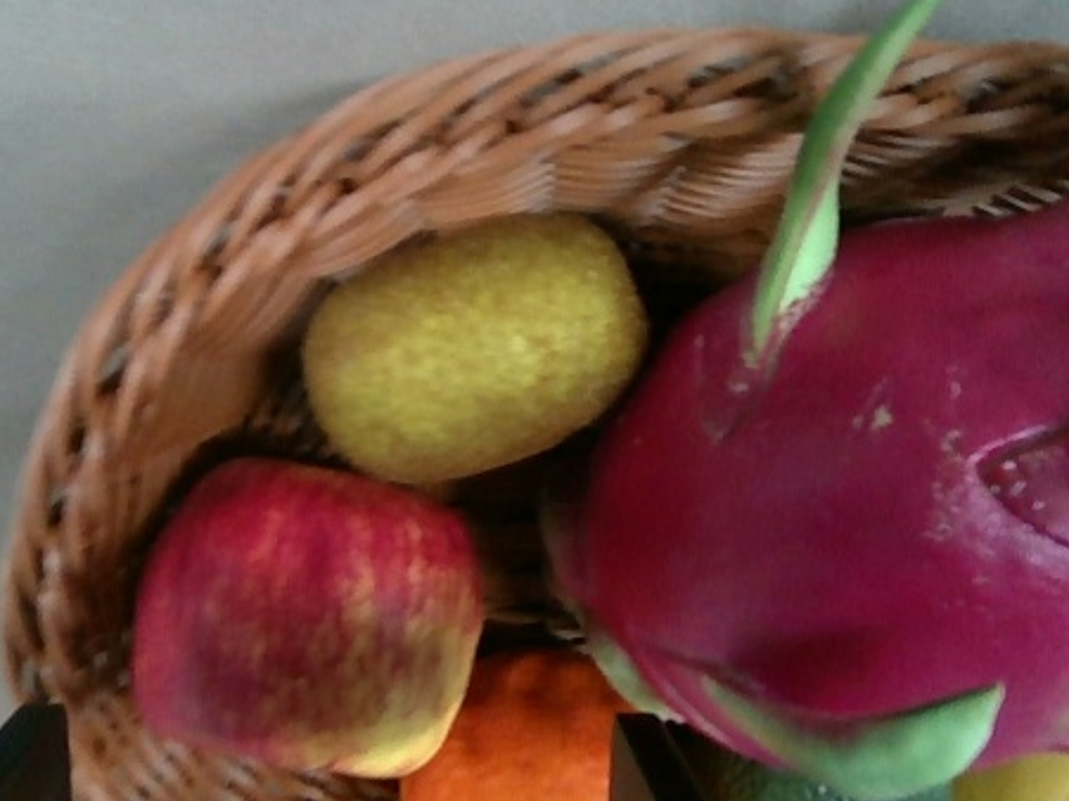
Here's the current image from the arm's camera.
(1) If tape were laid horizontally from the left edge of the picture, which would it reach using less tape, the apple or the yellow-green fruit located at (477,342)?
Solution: The apple.
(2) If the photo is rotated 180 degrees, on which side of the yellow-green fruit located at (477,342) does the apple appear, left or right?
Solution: Right.
